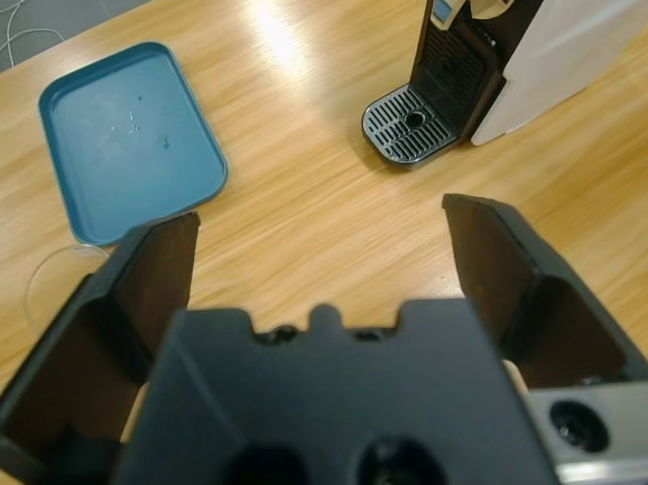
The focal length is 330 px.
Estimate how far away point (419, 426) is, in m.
0.04
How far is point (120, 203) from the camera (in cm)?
35.3
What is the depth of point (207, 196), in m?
0.34
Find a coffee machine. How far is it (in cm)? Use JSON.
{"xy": [525, 25], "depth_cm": 21.3}
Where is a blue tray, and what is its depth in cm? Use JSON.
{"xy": [136, 155], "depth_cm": 37.0}
